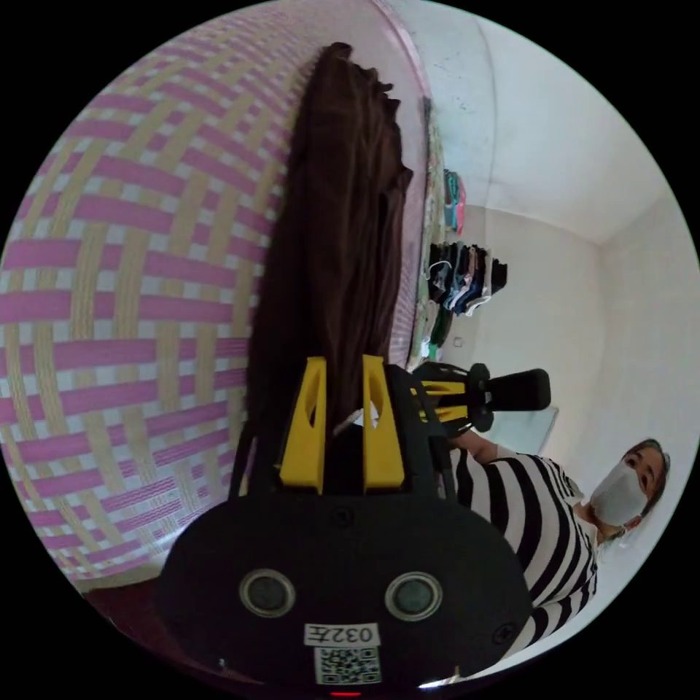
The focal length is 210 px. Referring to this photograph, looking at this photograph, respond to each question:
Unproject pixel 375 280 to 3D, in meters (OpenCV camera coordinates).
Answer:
(0.044, -0.152, 0.389)

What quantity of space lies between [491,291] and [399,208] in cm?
82.7

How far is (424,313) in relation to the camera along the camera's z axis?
1.035 meters

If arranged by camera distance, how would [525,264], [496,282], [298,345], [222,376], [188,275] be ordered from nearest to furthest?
[188,275], [222,376], [298,345], [496,282], [525,264]

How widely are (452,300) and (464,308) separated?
0.175 meters

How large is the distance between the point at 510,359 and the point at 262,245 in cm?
263.5

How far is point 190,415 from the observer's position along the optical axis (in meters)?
0.129

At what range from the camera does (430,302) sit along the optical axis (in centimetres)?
106.9

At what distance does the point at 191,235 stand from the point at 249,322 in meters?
0.089

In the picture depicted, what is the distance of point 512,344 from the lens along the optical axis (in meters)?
1.948

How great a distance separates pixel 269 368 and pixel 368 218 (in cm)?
29.4

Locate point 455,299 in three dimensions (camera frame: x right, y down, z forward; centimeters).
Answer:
(58.4, -33.2, 106.5)

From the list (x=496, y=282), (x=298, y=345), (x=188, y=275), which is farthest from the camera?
(x=496, y=282)

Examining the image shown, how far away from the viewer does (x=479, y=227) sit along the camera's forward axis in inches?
74.25

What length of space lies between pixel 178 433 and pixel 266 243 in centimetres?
17.8

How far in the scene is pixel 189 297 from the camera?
0.114 metres

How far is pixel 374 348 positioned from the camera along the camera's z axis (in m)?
0.439

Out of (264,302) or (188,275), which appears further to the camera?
(264,302)

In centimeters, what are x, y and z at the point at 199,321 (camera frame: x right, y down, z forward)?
(-11.3, -2.6, 12.5)

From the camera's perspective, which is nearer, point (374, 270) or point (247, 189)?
point (247, 189)

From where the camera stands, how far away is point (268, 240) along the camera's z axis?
0.162m

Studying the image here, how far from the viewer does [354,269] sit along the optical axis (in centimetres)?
29.8

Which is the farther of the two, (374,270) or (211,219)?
(374,270)
